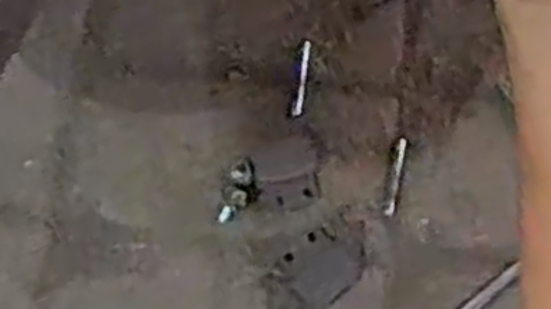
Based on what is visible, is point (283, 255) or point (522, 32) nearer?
point (522, 32)

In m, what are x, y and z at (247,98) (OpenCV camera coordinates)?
(-0.018, -0.037, 0.644)

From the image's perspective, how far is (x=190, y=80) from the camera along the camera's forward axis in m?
0.647

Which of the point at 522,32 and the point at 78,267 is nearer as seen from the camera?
the point at 522,32

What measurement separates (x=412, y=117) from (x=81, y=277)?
0.235m

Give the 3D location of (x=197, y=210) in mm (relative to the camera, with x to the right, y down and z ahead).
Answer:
(-50, 36, 625)

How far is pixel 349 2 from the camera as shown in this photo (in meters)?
0.661

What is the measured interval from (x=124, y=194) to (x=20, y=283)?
0.273 ft

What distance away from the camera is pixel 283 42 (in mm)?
654

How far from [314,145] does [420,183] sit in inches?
2.88

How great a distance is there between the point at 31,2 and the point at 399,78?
246 millimetres

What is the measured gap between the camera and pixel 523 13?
283mm

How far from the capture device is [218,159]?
2.074ft

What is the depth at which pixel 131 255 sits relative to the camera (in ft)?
2.032

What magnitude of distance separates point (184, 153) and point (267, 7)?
0.116 metres

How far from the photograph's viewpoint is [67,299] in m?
0.611

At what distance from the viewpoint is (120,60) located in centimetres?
64.4

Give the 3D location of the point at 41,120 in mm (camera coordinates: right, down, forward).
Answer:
(-150, -22, 630)

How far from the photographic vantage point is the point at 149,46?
2.128 feet

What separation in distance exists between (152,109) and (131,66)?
32 millimetres
